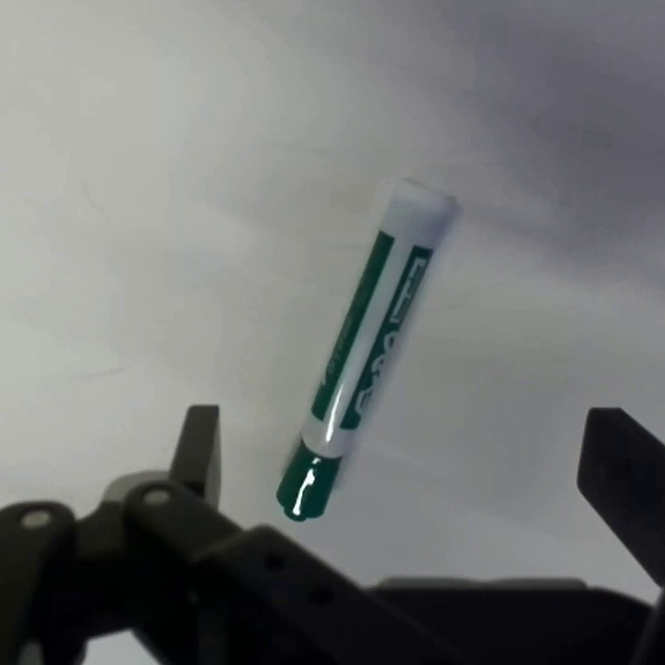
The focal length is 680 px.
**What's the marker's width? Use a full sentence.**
To grasp the marker, the gripper must open about 1.8 cm.

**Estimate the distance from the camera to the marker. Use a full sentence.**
The camera sees the marker at a depth of 20.3 cm.

